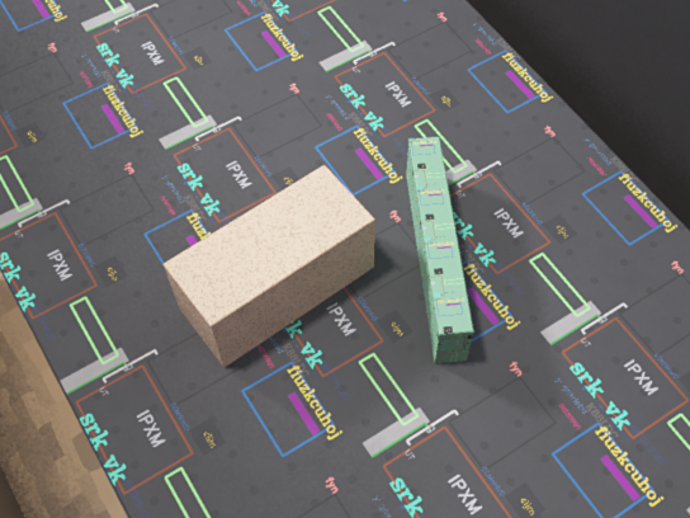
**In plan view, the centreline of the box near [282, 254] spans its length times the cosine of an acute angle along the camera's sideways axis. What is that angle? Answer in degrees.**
37

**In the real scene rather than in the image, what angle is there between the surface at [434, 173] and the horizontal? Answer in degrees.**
0

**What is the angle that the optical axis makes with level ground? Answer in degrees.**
60

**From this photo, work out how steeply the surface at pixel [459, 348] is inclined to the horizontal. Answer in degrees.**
90

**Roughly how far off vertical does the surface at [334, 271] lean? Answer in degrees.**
0

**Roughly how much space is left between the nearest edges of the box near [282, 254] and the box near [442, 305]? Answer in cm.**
3.9

